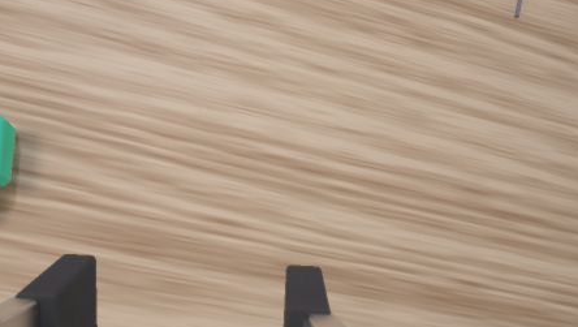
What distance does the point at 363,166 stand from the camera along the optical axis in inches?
11.70

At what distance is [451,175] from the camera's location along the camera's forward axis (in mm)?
312

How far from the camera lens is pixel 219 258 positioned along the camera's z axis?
262 millimetres

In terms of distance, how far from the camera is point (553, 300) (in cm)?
31.1

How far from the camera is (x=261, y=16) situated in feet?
0.989

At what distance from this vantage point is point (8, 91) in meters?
0.251

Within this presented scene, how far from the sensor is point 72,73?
262 mm
